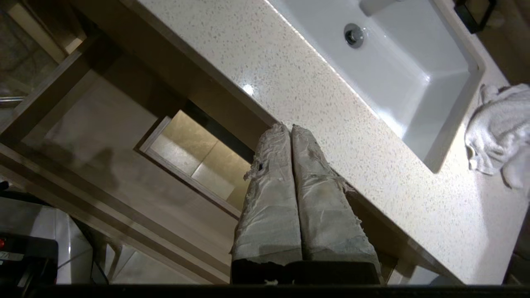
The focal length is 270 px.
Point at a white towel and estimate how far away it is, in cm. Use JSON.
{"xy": [501, 129], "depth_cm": 50.6}
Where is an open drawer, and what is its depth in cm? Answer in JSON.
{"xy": [96, 137], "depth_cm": 72.4}
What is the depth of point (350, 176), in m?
0.400
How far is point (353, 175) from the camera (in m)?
0.403
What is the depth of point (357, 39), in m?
0.607
